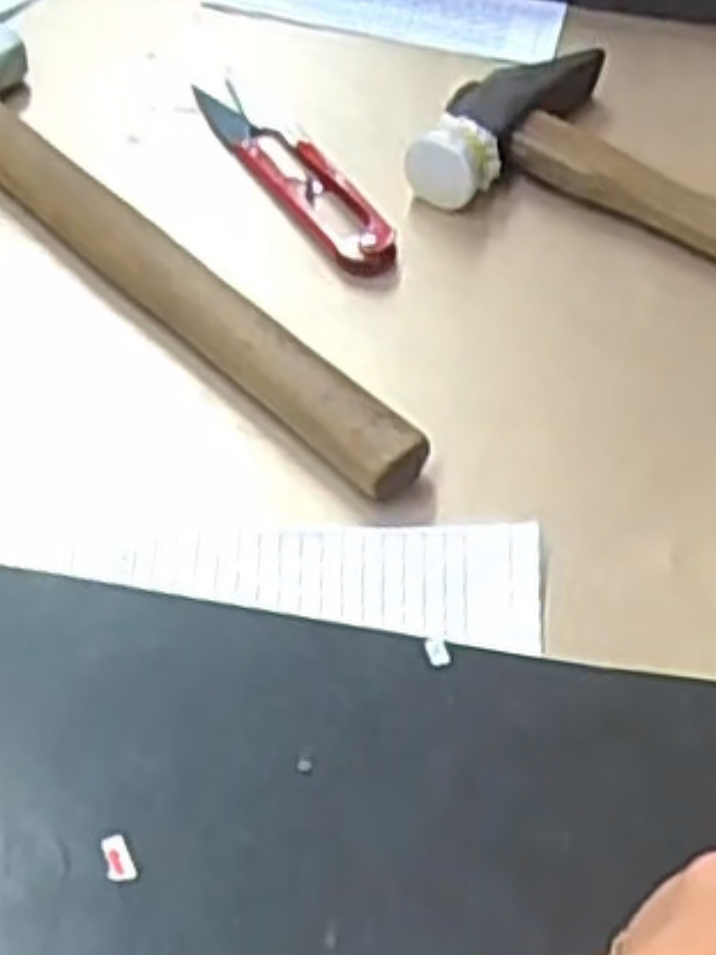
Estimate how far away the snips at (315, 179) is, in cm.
49.6
